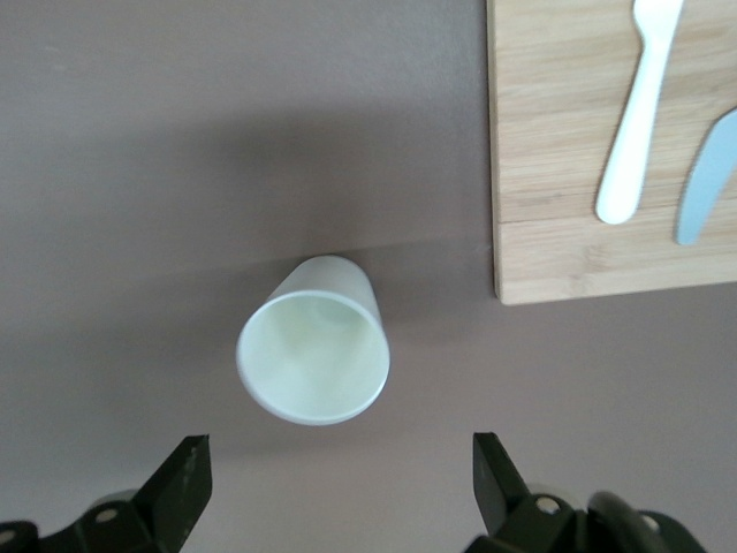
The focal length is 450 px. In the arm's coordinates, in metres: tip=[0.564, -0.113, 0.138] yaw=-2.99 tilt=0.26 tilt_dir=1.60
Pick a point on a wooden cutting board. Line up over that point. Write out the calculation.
Wooden cutting board: at (564, 57)
Spot straight below the gripper: (358, 290)
Gap right in the picture ~ 0.112 m
Gap up in the picture ~ 0.137 m
Picture right, in the arm's axes = (cos(yaw), sin(yaw)) = (cos(-2.99), sin(-2.99)) = (-0.989, -0.151)
Picture up, in the arm's axes = (-sin(yaw), cos(yaw)) = (0.151, -0.989)
Move = gap right * picture right + gap up * picture up = 0.112 * (-0.989, -0.151) + 0.137 * (0.151, -0.989) = (-0.090, -0.152) m
New position = tip + move = (0.564, -0.113) + (-0.090, -0.152) = (0.474, -0.265) m
Length of the move = sqrt((-0.090)**2 + (-0.152)**2) = 0.177 m
Lined up before the move (within 0.02 m)? 0.177 >= 0.02, so no
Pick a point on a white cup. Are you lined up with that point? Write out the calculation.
White cup: at (326, 317)
Spot straight below the gripper: (358, 290)
Gap right in the picture ~ -0.021 m
Gap up in the picture ~ -0.016 m
Picture right, in the arm's axes = (cos(yaw), sin(yaw)) = (cos(-2.99), sin(-2.99)) = (-0.989, -0.151)
Picture up, in the arm's axes = (-sin(yaw), cos(yaw)) = (0.151, -0.989)
Move = gap right * picture right + gap up * picture up = -0.021 * (-0.989, -0.151) + (-0.016) * (0.151, -0.989) = (0.018, 0.019) m
New position = tip + move = (0.564, -0.113) + (0.018, 0.019) = (0.582, -0.094) m
Length of the move = sqrt(0.018**2 + 0.019**2) = 0.026 m
Lined up (within 0.02 m)? 0.026 >= 0.02, so no
